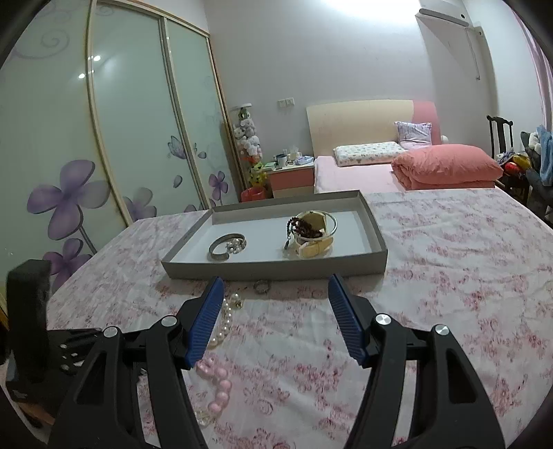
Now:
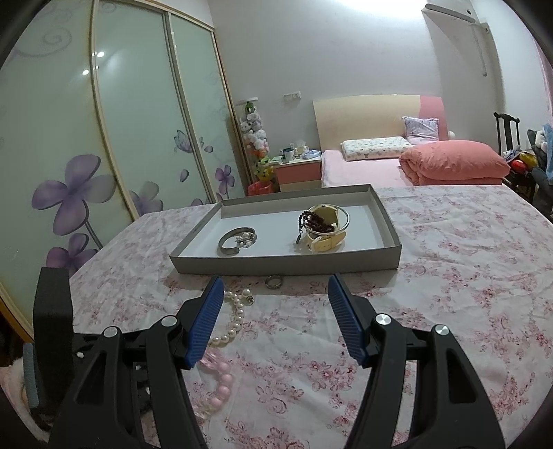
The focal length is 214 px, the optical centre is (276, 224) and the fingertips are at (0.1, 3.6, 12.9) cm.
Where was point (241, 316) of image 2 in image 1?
[229, 320]
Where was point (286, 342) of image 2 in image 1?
[273, 345]
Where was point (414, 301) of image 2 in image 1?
[401, 305]
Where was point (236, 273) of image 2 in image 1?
[225, 278]
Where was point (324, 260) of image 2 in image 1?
[311, 265]
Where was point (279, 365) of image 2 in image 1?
[266, 368]
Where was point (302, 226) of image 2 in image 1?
[290, 232]
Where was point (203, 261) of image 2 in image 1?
[194, 266]
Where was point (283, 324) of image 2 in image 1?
[270, 328]
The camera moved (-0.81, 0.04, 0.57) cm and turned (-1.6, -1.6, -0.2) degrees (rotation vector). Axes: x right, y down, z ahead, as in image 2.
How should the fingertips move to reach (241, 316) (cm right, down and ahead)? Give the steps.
Match in image 1: (229, 320)
Lens distortion: small
Without the rotation = (229, 320) rotated by (1.6, 1.6, 0.2) degrees = (235, 312)
Shift in x = 235 - 241 = -6 px, too small to triangulate
Estimated depth ~ 22.1 cm
Right of the camera ~ -3.9 cm
Down from the camera ~ 10.3 cm
Offset = (right, down, depth) - fingertips = (-3.9, 10.3, 22.1) - (0.1, 3.6, 12.9) = (-4.0, 6.7, 9.2) cm
Would the fingertips close on that exact spot? no
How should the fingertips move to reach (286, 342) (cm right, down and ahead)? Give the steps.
Match in image 1: (273, 345)
Lens distortion: too large to triangulate
Estimated depth ~ 18.2 cm
Right of the camera ~ 1.0 cm
Down from the camera ~ 11.2 cm
Offset = (right, down, depth) - fingertips = (1.0, 11.2, 18.2) - (0.1, 3.6, 12.9) = (0.9, 7.6, 5.3) cm
Would the fingertips close on that exact spot? no
